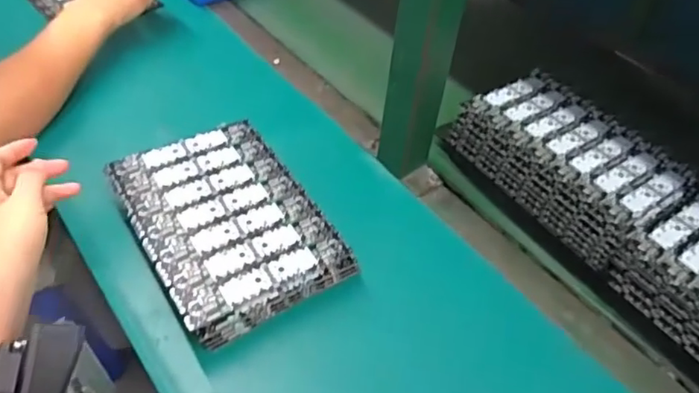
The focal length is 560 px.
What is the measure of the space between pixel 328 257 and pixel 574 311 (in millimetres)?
233

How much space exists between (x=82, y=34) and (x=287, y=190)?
340mm

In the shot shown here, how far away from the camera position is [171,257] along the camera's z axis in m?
0.465

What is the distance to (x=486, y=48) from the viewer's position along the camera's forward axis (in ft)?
4.676

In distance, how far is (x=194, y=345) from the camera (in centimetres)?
45.5

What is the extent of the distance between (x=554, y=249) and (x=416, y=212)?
0.159m

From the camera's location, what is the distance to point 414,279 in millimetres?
524

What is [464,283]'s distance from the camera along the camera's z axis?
51.7cm

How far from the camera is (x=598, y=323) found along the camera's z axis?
1.681 ft

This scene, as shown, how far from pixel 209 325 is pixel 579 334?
31.9cm

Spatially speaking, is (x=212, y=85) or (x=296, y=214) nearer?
(x=296, y=214)

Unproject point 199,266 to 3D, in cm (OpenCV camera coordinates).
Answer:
(-12.4, 5.8, 46.1)

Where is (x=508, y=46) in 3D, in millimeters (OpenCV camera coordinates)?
(406, -383, 1422)

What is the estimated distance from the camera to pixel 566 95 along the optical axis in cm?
61.7

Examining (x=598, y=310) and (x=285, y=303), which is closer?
(x=285, y=303)

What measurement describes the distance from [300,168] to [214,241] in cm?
14.8

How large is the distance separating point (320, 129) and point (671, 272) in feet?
1.246

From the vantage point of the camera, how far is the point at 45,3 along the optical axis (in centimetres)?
81.5

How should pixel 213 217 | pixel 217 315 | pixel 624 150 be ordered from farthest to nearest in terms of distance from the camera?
pixel 624 150 → pixel 213 217 → pixel 217 315

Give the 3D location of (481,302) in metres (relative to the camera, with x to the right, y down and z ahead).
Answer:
(0.120, 0.097, 0.509)

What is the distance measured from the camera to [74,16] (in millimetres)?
655

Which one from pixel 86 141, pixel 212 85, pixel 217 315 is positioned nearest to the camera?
pixel 217 315

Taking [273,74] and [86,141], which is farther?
[273,74]
